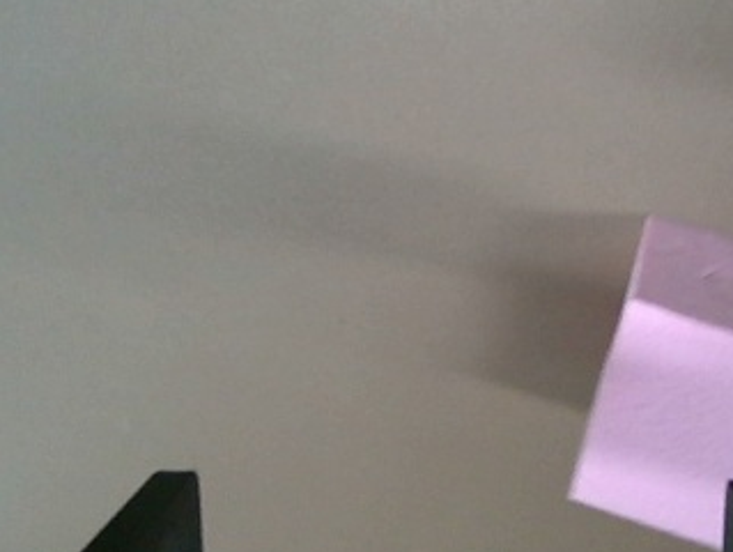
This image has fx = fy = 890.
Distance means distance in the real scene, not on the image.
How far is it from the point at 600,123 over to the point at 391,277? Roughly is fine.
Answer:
9 centimetres.
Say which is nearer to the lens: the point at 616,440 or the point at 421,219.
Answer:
The point at 616,440.
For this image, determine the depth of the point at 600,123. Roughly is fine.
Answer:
26 centimetres.
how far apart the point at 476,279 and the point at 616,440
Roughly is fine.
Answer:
8 centimetres.
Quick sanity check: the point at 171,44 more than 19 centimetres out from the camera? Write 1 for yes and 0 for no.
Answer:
1
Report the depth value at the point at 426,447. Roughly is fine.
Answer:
32 centimetres.
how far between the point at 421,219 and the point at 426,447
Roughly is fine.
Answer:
8 centimetres.
